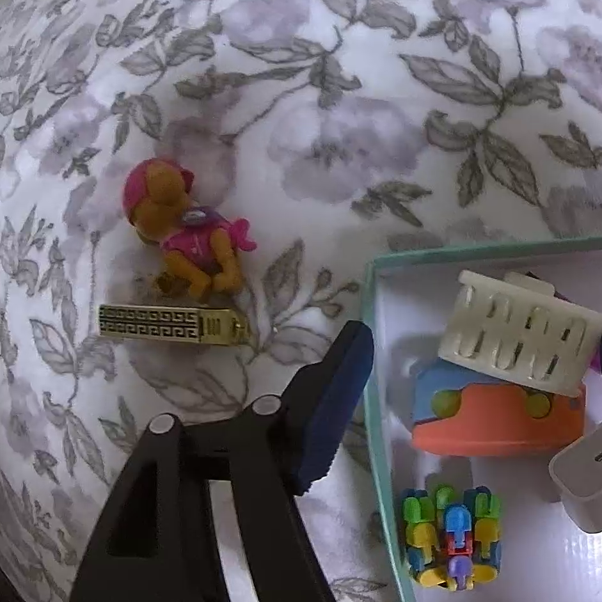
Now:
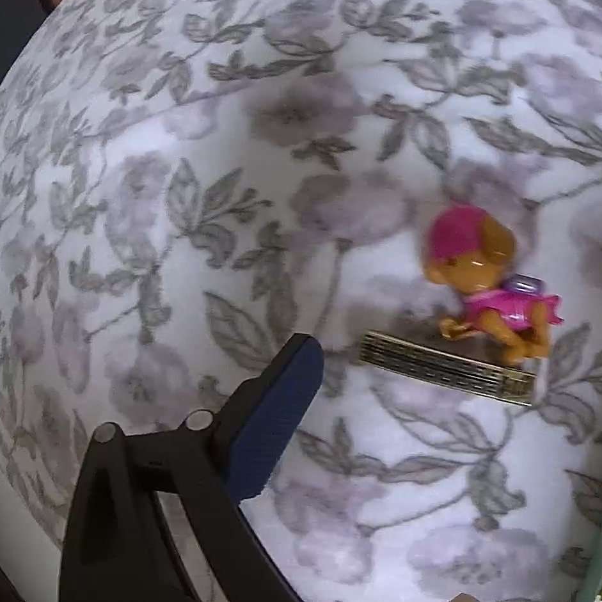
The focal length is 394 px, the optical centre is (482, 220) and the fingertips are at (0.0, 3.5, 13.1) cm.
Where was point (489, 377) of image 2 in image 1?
[188, 321]
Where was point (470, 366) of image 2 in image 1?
[170, 314]
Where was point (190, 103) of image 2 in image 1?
[1, 167]
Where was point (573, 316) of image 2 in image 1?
[280, 237]
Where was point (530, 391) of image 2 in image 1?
[244, 330]
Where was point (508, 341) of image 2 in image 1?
[193, 279]
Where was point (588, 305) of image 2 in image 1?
[298, 221]
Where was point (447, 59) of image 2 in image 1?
[156, 40]
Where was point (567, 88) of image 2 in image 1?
[262, 15]
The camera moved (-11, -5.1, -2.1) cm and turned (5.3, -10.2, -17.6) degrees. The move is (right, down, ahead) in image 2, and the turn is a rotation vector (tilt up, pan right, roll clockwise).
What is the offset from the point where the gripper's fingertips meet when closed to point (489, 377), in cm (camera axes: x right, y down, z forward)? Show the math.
In image 1: (188, 321)
Lens distortion: too large to triangulate
Estimated depth ~ 16.4 cm
Right of the camera ~ 0.3 cm
Down from the camera ~ 6.9 cm
From the fingertips = (right, down, depth) - fingertips = (0.3, 6.9, 16.4) - (0.0, 3.5, 13.1) = (0.3, 3.4, 3.3) cm
Between the fingers? no
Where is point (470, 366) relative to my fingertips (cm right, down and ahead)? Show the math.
In image 1: (170, 314)
Lens distortion: too large to triangulate
Estimated depth ~ 16.5 cm
Right of the camera ~ -0.5 cm
Down from the camera ~ 6.4 cm
From the fingertips = (right, down, depth) - fingertips = (-0.5, 6.4, 16.5) - (0.0, 3.5, 13.1) = (-0.5, 2.9, 3.4) cm
Between the fingers? no
